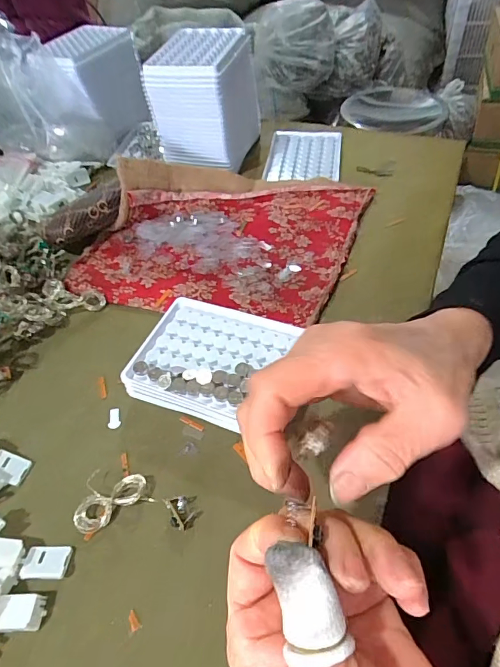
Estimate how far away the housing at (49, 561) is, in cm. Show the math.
Endpoints: (21, 562), (70, 562)
Physical size: about 3.1 cm
Size in pixels = 70 - 21 = 49 px
Focal length: about 440 px
Distance = focal length * physical size / size in pixels = 440 * 3.1 / 49 = 27.8 cm
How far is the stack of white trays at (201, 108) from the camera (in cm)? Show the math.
Endpoints: (201, 28), (201, 166)
Physical size: about 17.3 cm
Size in pixels = 166 - 28 = 138 px
Distance = focal length * physical size / size in pixels = 440 * 17.3 / 138 = 55.2 cm
